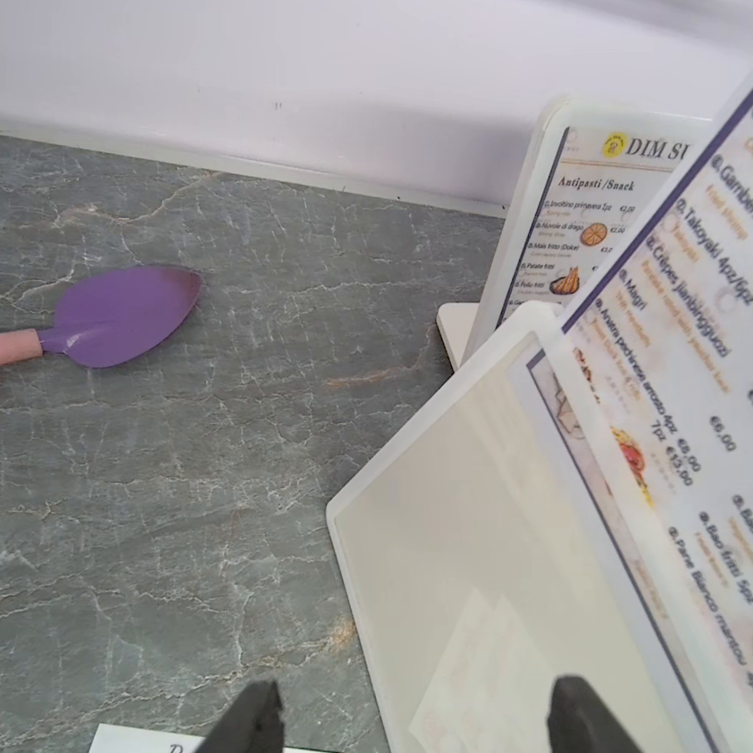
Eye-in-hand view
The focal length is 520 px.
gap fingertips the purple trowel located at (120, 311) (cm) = 37
